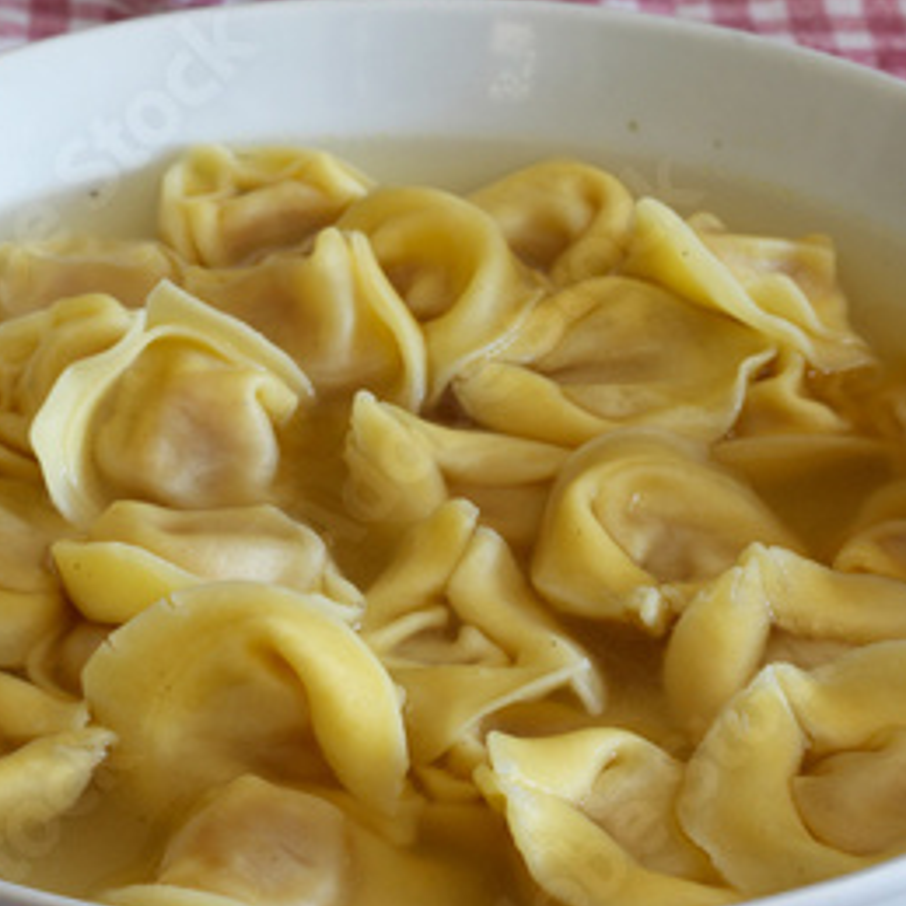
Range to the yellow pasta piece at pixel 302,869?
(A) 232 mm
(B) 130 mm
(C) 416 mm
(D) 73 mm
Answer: C
